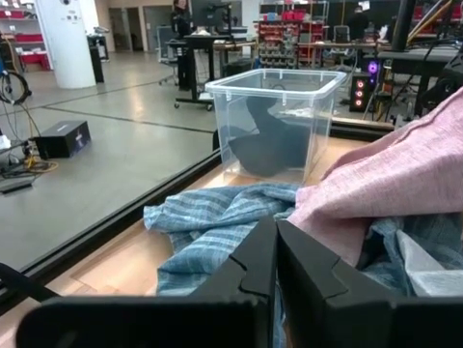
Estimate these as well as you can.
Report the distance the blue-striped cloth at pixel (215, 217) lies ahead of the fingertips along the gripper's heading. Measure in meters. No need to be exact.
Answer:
0.23 metres
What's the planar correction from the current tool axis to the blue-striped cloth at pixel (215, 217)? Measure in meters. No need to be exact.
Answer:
0.05 metres left, 0.11 metres down
